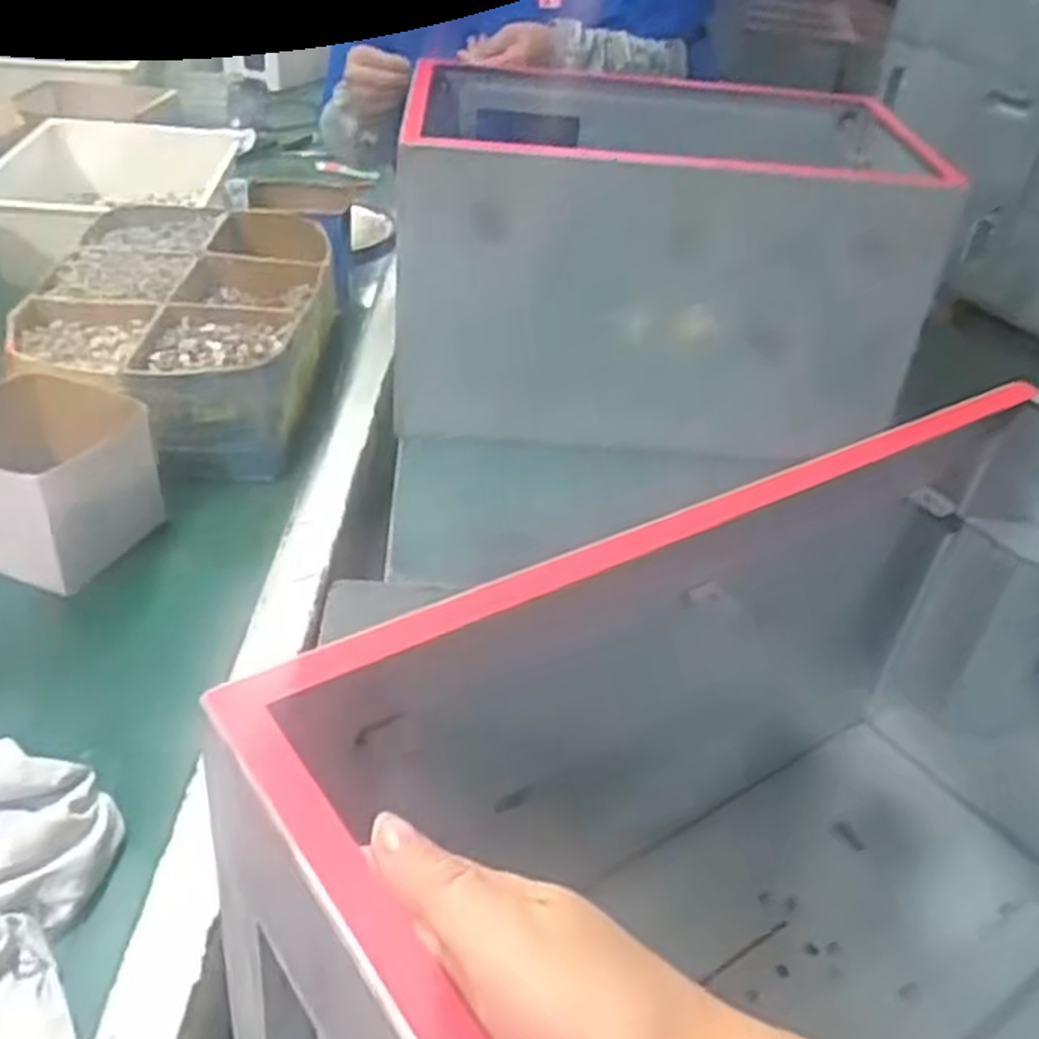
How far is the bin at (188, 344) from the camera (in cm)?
107.8
